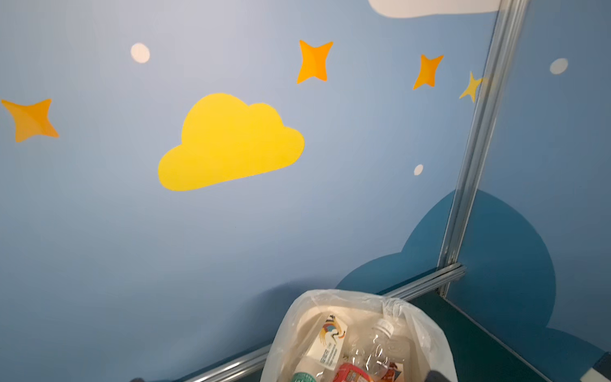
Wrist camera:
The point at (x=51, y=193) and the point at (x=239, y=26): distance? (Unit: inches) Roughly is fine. 13 in
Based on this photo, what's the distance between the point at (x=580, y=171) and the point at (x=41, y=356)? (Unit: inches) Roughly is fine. 40 in
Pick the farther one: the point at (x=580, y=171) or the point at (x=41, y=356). the point at (x=580, y=171)
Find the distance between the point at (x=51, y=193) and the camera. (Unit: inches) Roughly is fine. 14 in
